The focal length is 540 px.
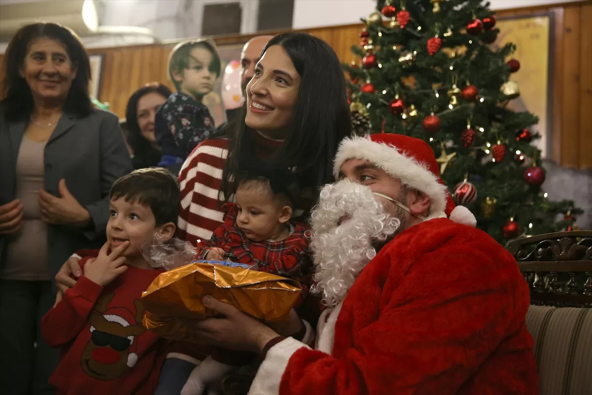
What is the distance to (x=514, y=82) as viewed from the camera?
131 inches

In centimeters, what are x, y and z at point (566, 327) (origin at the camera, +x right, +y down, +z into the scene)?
(79, 38, 158)

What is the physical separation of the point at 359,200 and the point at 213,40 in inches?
138

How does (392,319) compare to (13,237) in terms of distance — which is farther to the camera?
(13,237)

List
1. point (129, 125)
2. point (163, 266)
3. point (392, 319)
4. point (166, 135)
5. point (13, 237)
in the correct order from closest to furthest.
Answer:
point (392, 319), point (163, 266), point (13, 237), point (166, 135), point (129, 125)

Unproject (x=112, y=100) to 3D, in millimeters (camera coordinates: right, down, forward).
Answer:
(-1802, -948, 5281)

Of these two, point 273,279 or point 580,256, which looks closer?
point 273,279

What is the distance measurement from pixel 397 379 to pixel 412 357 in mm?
59

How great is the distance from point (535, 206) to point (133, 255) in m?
2.35

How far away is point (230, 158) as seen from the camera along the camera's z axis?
6.20 ft

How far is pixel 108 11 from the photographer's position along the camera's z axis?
412 centimetres

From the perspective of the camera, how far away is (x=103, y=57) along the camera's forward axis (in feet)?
16.9

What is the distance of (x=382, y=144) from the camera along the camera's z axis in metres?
1.68

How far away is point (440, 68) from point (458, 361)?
8.39 feet

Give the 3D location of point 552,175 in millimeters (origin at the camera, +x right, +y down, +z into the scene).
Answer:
(2065, -177, 4320)

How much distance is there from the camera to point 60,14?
141 inches

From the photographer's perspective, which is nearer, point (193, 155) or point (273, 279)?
point (273, 279)

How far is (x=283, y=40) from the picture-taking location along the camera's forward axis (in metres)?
1.89

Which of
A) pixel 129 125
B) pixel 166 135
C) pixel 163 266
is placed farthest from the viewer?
pixel 129 125

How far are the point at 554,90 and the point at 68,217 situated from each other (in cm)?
381

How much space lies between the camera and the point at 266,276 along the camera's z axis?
1.40 m

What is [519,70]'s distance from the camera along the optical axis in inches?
174

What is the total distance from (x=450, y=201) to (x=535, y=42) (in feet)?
10.8
